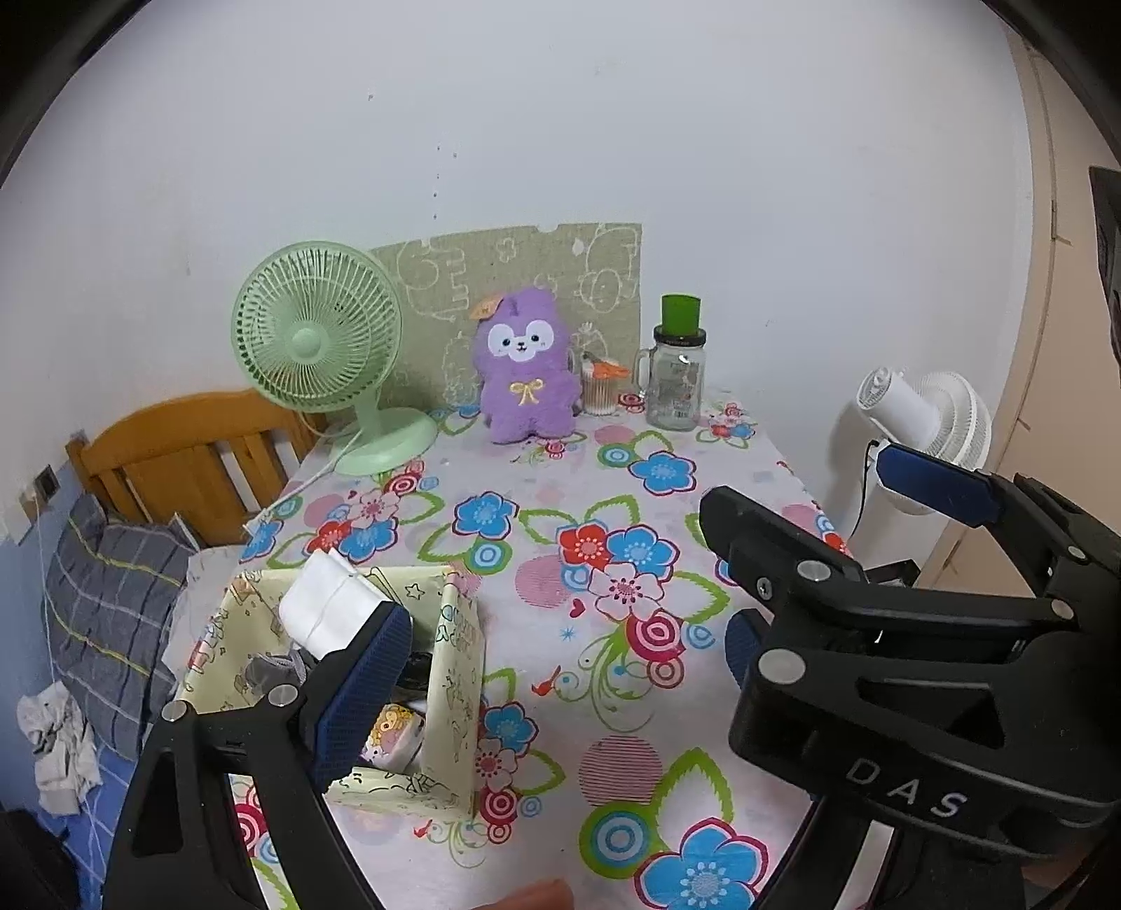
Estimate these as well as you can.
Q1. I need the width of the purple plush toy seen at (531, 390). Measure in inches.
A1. 4.9

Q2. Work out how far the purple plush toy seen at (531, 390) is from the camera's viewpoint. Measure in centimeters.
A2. 56.2

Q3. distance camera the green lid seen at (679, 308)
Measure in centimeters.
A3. 50.6

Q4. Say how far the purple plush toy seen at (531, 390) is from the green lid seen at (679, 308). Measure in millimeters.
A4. 223

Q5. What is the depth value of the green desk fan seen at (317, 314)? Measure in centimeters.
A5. 38.2

